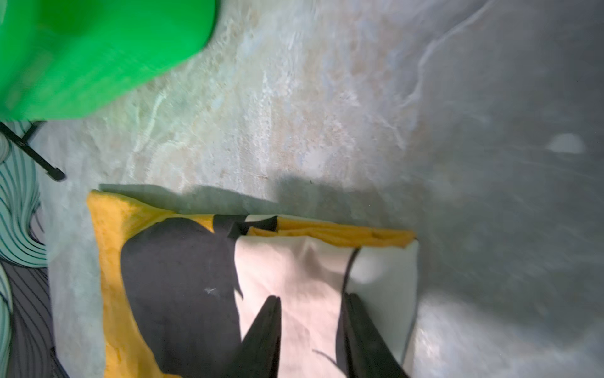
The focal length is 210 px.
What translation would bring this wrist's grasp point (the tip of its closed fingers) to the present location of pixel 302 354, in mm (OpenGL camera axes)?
(-2, -27, -10)

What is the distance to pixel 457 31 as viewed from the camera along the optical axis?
3.28 inches

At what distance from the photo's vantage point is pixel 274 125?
13.1 centimetres

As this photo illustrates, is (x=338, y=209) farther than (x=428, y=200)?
Yes

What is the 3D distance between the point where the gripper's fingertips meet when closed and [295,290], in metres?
0.009

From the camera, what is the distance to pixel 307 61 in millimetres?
116

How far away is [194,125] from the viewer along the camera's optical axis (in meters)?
0.172

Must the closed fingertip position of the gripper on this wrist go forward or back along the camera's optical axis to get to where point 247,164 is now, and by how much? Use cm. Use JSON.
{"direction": "forward", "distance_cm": 5.1}

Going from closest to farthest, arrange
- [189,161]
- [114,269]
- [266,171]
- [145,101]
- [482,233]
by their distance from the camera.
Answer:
[482,233], [266,171], [189,161], [145,101], [114,269]

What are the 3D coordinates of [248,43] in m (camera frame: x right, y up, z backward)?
(-0.036, 0.085, -0.135)

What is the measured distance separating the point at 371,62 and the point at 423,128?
3.8 cm

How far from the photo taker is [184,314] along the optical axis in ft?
0.537

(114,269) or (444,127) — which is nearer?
(444,127)

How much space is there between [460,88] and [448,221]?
51 millimetres

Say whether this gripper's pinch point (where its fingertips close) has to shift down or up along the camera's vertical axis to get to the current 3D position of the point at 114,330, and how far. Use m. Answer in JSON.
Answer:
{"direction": "down", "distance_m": 0.113}

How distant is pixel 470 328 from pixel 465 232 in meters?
0.039

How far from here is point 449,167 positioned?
89 mm

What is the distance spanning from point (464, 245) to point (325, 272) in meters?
0.060

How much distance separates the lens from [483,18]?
0.079m

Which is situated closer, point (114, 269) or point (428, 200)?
point (428, 200)

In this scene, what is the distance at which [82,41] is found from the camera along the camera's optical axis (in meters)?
0.113

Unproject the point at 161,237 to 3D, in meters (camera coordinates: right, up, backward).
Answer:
(-0.110, -0.036, -0.162)

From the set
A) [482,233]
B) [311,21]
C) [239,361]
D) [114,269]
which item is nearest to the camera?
[239,361]

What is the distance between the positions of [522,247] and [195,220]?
17.2cm

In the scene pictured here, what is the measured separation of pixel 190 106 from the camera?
0.172 m

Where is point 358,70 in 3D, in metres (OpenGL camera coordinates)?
(0.026, 0.053, -0.103)
